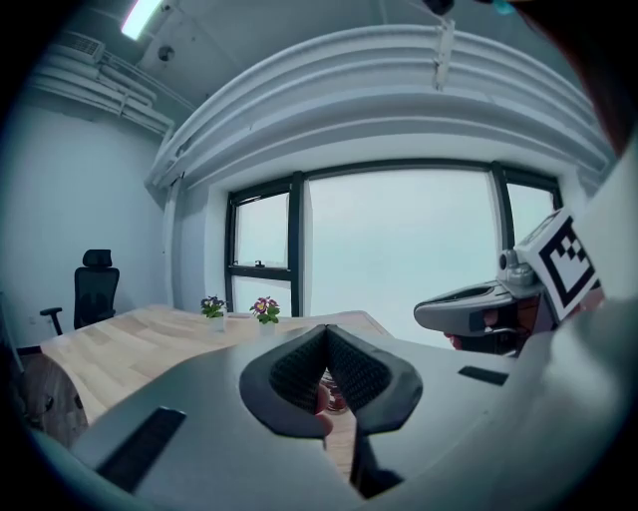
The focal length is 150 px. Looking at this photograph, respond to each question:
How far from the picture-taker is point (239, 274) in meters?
1.51

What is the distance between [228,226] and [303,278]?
1.08m

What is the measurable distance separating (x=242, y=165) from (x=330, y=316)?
140.9cm

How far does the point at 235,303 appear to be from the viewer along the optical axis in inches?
62.20

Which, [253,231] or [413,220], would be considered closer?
[413,220]

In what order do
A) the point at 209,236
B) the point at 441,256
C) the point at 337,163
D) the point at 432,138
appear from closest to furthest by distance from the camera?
the point at 432,138 → the point at 441,256 → the point at 337,163 → the point at 209,236

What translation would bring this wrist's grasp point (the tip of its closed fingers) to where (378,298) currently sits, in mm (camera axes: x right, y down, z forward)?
(420, 294, 969)

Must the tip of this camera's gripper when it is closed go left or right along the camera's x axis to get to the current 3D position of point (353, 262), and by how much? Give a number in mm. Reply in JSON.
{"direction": "right", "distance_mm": 236}

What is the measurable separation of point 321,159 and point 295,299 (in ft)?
3.74

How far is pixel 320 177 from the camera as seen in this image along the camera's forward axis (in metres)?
1.23

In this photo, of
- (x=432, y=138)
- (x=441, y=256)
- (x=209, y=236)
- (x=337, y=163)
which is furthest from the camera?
(x=209, y=236)

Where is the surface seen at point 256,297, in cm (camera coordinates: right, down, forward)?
(-68.1, 46.7, 146.4)

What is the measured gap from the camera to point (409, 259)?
3.288ft

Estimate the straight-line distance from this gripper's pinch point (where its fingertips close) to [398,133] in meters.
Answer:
1.08

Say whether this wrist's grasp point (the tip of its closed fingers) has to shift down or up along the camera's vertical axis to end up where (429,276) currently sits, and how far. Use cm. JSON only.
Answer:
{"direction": "down", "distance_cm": 11.9}

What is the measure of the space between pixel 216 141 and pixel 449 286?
84.31 inches

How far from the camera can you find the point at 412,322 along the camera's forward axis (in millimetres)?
984

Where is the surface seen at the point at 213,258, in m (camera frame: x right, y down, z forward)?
(-1.149, 0.061, 1.399)

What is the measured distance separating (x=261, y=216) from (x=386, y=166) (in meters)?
1.22

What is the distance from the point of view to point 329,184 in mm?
1215

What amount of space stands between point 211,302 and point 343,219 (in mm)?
1021

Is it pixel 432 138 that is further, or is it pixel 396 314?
pixel 396 314

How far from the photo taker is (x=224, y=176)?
1.23 m

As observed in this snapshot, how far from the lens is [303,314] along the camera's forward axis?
1.24 metres

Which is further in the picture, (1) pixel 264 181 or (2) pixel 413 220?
(1) pixel 264 181

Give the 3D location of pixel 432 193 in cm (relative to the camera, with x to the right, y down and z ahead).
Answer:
(82.2, -44.9, 93.3)

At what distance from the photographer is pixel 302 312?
48.59 inches
